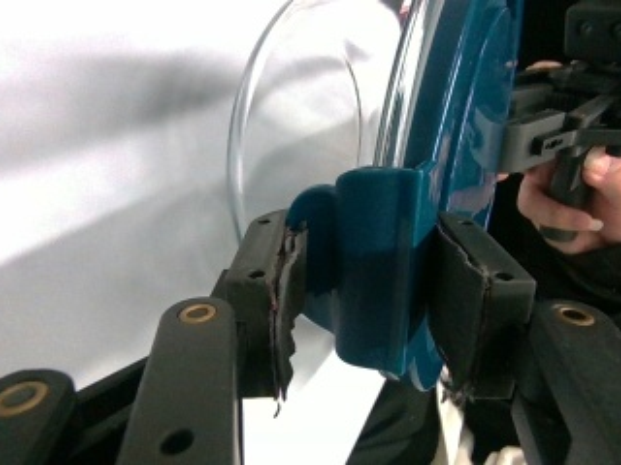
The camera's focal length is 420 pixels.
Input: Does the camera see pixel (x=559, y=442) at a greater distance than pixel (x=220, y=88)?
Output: No.
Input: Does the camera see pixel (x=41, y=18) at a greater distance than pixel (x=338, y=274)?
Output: Yes.
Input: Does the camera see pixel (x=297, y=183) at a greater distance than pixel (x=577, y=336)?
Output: Yes.
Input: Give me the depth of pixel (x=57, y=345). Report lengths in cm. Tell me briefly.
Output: It's 12.3cm away.
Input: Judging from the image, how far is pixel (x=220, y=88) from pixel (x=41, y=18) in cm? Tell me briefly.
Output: I'd say 7.5cm.
